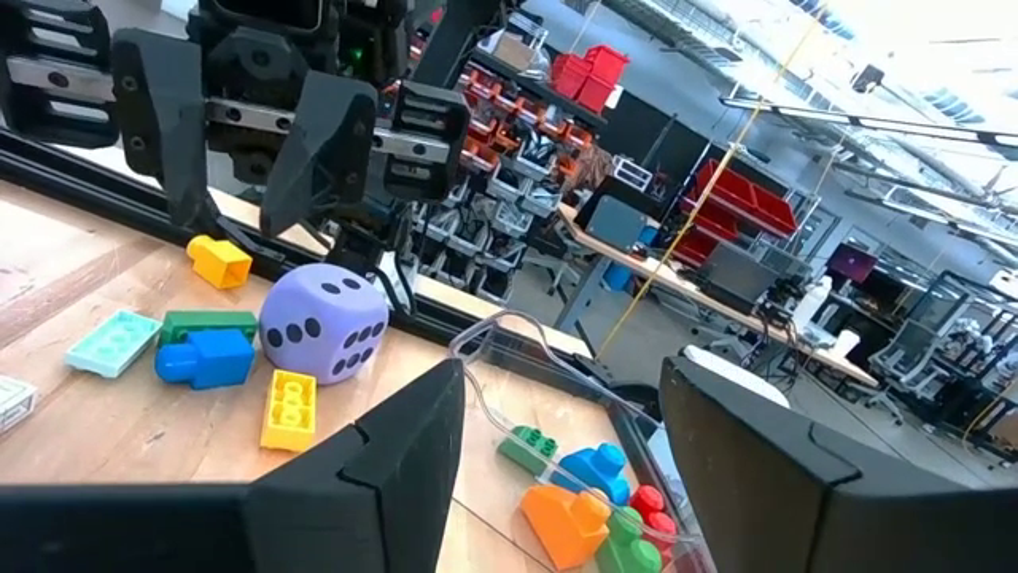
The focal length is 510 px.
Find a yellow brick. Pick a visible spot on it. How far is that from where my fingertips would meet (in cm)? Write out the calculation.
Where the fingertips would meet: at (561, 376), depth ≈ 10.9 cm
Yellow brick: at (288, 424), depth ≈ 35.9 cm
Ahead = object depth − fingertip depth = 35.9 − 10.9 = 25.0 cm
Right of the fingertips ≈ -16.8 cm
Down from the fingertips ≈ 7.7 cm
Total distance = √(ahead² + right² + down²) = √(25.0² + (-16.8)² + 7.7²) = 31.1 cm
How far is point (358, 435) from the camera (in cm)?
6.9
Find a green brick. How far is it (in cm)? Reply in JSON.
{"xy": [185, 320], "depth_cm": 38.5}
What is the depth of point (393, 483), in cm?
6.2
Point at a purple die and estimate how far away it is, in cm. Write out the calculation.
Location: (323, 319)
Edge pixels: (267, 300), (377, 344)
Apparent size = √((377 − 267)² + (344 − 300)²) = 118 px
Actual size ≈ 10.0 cm
Distance from the camera = focal length × actual size ÷ apparent size = 510 × 10.0 ÷ 118 = 43.2 cm
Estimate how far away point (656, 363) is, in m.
3.531
